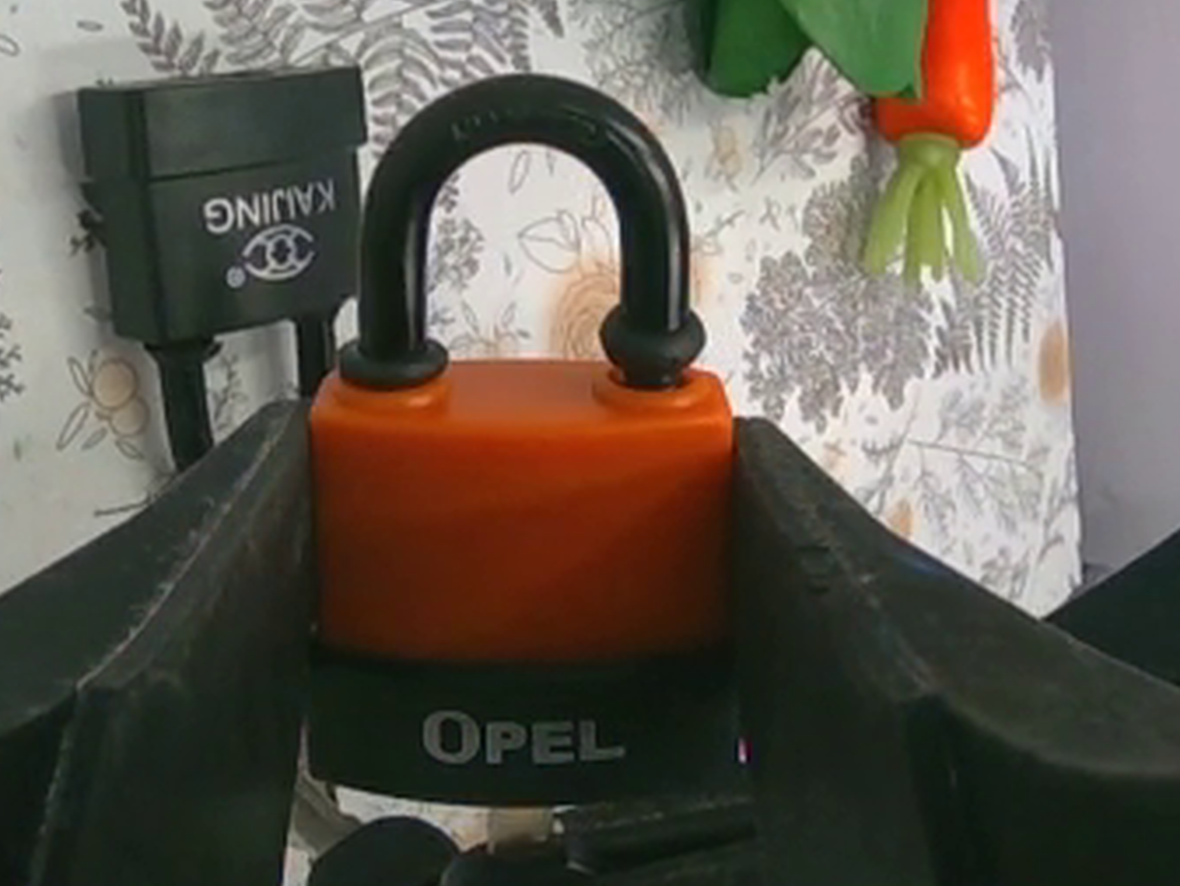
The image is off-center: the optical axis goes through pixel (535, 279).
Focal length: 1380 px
Identify the orange-bodied padlock and give its position relative to the camera as x, y, z in millimeters, using the axes x right, y down, z forward. (-2, 22, 129)
Output the position of the black steel shackle relative to the camera: x, y, z in millimeters, axes x right, y down, z forward. (11, 5, 131)
